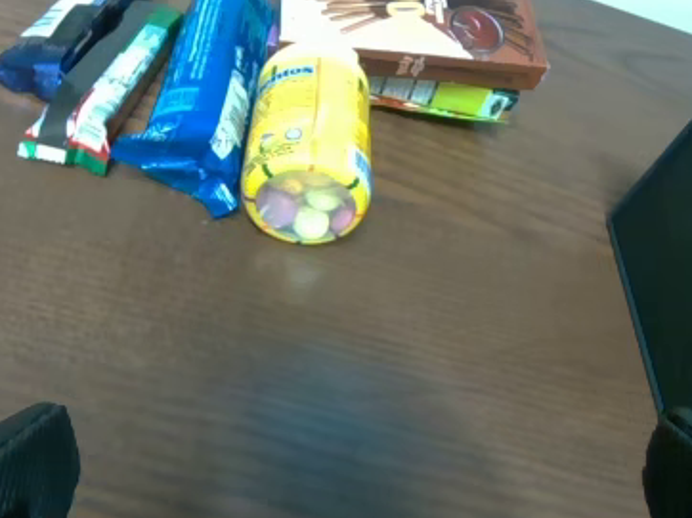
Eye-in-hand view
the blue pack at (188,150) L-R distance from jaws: left by 71 mm
